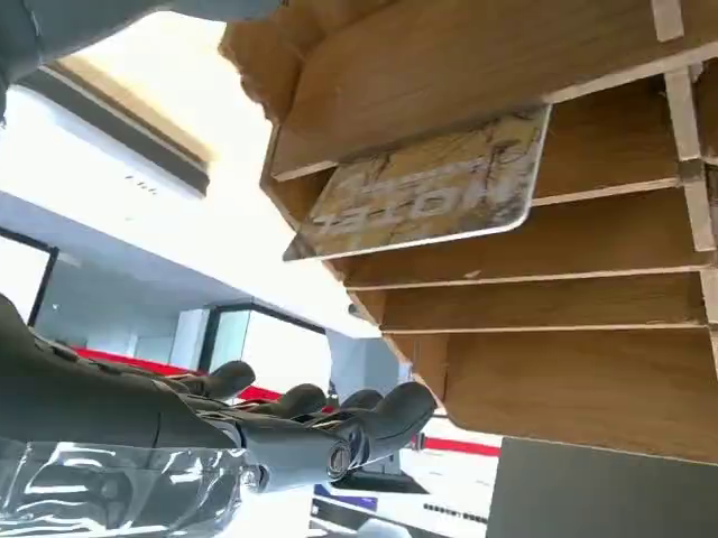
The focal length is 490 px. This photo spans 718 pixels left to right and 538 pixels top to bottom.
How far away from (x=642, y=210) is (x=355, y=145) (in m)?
0.075

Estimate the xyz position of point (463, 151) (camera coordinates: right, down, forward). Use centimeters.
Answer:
(2.1, -2.4, 10.3)

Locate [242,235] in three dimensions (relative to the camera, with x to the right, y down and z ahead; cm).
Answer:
(-9.8, -2.8, 40.2)

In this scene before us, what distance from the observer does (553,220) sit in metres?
0.141

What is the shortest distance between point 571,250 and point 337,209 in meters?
0.065

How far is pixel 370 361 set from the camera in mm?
1577

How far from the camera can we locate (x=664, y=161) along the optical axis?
0.351 ft

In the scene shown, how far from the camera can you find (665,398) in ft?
0.563

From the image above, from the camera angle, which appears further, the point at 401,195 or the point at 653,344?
the point at 653,344

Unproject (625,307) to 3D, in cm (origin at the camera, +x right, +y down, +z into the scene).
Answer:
(7.4, 1.1, 14.2)

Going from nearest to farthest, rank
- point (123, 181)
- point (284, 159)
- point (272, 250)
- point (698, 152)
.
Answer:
point (698, 152), point (284, 159), point (123, 181), point (272, 250)

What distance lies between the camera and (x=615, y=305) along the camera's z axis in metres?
0.144

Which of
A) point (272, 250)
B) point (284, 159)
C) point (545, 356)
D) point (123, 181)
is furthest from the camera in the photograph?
point (272, 250)

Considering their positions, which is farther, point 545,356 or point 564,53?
point 545,356

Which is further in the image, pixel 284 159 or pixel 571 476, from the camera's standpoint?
pixel 571 476

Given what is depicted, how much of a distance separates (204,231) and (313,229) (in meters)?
0.314

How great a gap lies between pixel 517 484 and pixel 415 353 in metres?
0.149

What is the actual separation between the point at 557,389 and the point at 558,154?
10.5cm

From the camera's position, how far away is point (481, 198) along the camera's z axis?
8.7 centimetres

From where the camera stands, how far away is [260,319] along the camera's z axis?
12.083 ft

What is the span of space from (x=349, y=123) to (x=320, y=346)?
4.054 metres

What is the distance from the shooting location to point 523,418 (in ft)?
0.636

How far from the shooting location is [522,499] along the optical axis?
28.7 cm
